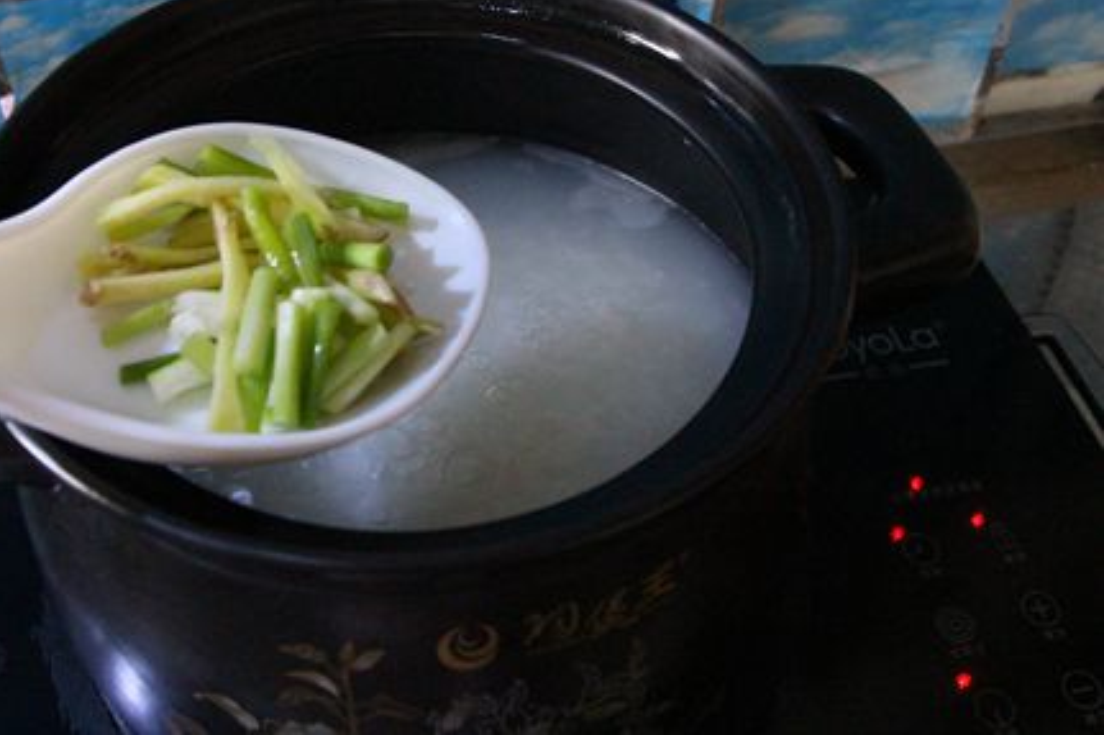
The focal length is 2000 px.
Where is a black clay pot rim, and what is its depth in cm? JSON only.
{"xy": [633, 482], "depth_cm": 46.9}
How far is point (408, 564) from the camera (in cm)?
45.0
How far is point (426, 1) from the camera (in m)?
0.605
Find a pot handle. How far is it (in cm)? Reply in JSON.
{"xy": [890, 185], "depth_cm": 56.1}
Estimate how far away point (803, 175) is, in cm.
53.7
